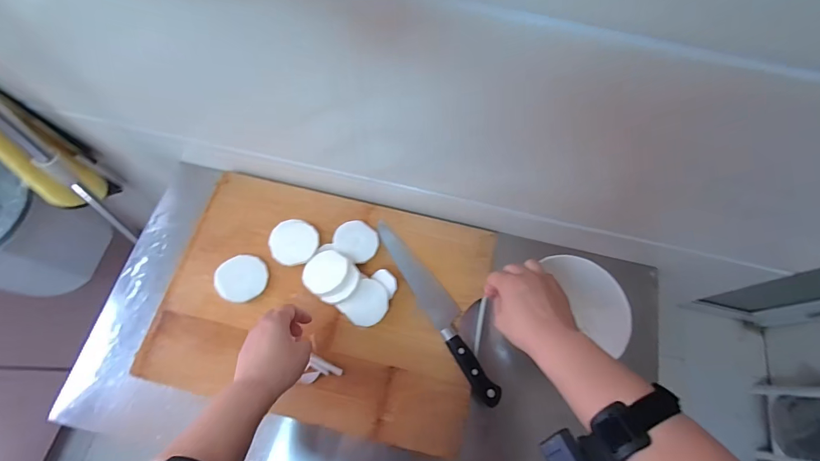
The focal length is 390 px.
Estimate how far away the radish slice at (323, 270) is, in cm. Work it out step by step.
Opposite edges: (340, 254), (309, 290)
Actual span across the line of sight ≈ 6.8 cm
Apparent span = √((340 - 309)² + (290 - 254)²) = 48 px
Distance = focal length × actual span / apparent span = 390 × 6.8 / 48 = 55.2 cm
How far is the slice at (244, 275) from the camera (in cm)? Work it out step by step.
Opposite edges: (213, 278), (268, 278)
Actual span across the line of sight ≈ 7.9 cm
Apparent span = 268 - 213 = 55 px
Distance = focal length × actual span / apparent span = 390 × 7.9 / 55 = 56.0 cm
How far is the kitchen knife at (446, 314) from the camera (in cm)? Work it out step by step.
Opposite edges: (382, 222), (495, 406)
Actual span across the line of sight ≈ 30.6 cm
Apparent span = √((495 - 382)² + (406 - 222)²) = 216 px
Distance = focal length × actual span / apparent span = 390 × 30.6 / 216 = 55.2 cm
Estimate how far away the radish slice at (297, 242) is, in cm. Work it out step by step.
Opposite edges: (267, 242), (319, 242)
Actual span across the line of sight ≈ 7.7 cm
Apparent span = 319 - 267 = 52 px
Distance = focal length × actual span / apparent span = 390 × 7.7 / 52 = 57.8 cm
